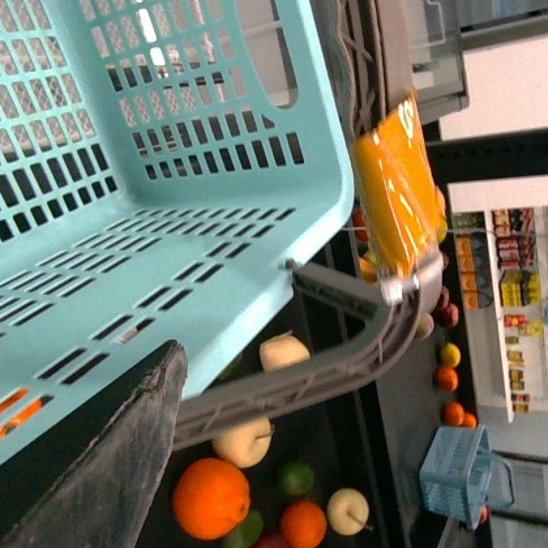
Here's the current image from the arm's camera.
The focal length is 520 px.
Prompt: Please estimate how far the turquoise basket at (x=86, y=131) lies ahead of the gripper tips along its pointing axis. [cm] Digits only.
Response: 32

Prompt: For alignment with the turquoise basket at (x=86, y=131), is a left correction of the hand required?
Response: Yep.

